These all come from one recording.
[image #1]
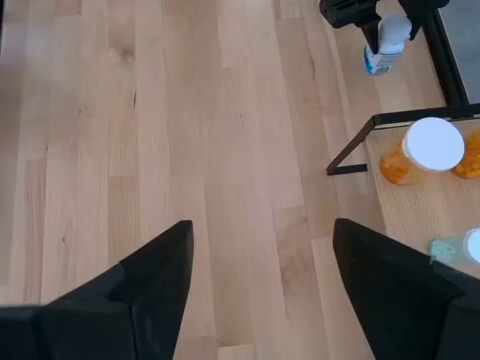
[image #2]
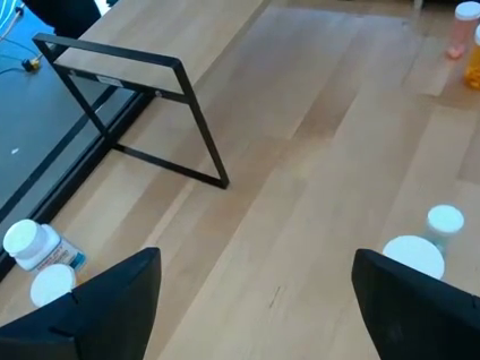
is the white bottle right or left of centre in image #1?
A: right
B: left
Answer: A
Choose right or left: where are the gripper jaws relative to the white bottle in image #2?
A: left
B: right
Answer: B
